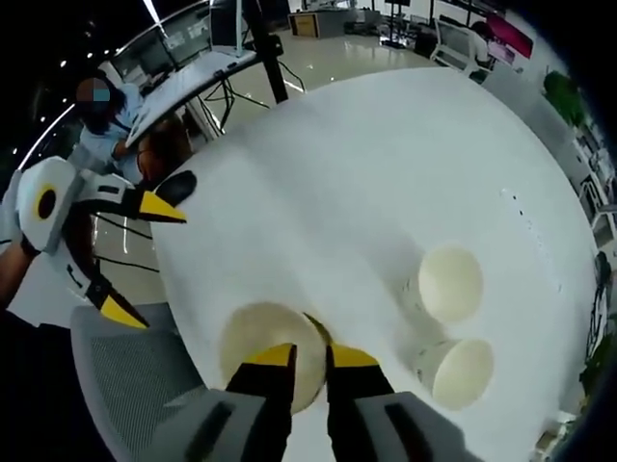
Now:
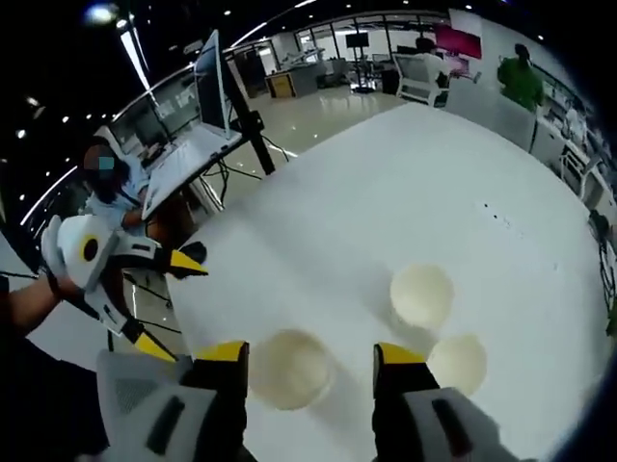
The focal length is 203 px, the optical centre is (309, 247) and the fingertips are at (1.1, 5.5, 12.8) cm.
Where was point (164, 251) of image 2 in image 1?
[135, 193]
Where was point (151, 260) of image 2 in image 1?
[119, 204]
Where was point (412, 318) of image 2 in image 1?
[433, 307]
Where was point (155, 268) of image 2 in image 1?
[124, 213]
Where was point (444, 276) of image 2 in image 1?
[478, 268]
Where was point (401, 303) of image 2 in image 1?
[426, 288]
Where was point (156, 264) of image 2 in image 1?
[125, 209]
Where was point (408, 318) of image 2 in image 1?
[429, 306]
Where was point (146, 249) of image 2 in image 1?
[113, 192]
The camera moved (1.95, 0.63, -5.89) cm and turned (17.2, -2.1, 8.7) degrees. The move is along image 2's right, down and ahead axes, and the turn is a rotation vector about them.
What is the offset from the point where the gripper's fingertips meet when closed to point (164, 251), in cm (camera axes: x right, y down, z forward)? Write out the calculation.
Match in image 1: (135, 193)
Lens distortion: too large to triangulate
Estimated depth ≈ 17.2 cm
Right of the camera ≈ -15.2 cm
Down from the camera ≈ 0.4 cm
From the fingertips = (right, down, depth) − fingertips = (-15.2, 0.4, 17.2) − (1.1, 5.5, 12.8) = (-16.3, -5.1, 4.4) cm
Between the fingers? no
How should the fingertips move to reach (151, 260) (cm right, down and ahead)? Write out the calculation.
Match in image 1: (119, 204)
Lens distortion: too large to triangulate
Estimated depth ≈ 16.1 cm
Right of the camera ≈ -16.2 cm
Down from the camera ≈ 1.3 cm
From the fingertips = (right, down, depth) − fingertips = (-16.2, 1.3, 16.1) − (1.1, 5.5, 12.8) = (-17.3, -4.2, 3.3) cm
Between the fingers? no
